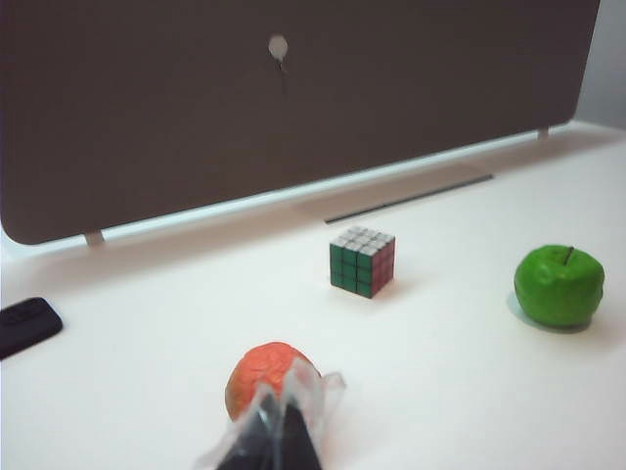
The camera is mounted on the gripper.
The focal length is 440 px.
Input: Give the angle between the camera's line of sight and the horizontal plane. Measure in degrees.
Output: Around 27 deg.
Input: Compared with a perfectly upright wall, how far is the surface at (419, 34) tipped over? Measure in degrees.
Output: Around 2 deg.
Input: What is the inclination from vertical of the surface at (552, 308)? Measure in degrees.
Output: Around 0 deg.
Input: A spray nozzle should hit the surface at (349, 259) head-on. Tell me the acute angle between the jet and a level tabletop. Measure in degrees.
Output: Around 0 deg.
